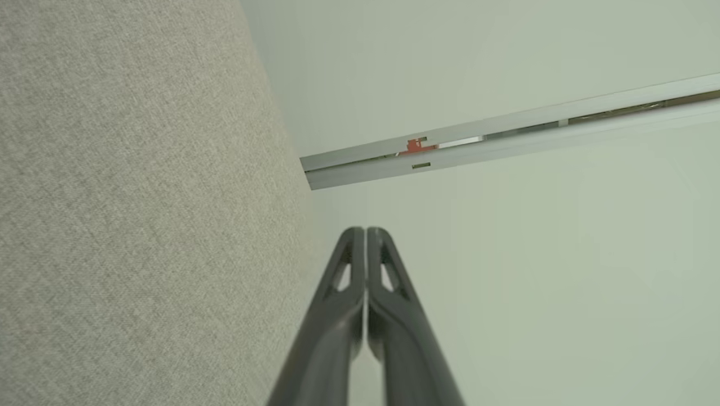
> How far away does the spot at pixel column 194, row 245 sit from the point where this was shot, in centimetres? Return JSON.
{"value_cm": 22.9}
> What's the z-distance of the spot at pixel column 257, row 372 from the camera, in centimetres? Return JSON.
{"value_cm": 26.8}
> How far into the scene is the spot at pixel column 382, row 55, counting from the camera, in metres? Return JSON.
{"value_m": 0.667}
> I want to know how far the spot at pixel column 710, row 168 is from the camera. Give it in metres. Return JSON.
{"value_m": 0.701}
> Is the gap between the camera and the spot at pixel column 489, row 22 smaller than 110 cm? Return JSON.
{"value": true}
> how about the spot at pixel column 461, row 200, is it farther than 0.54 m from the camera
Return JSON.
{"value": true}
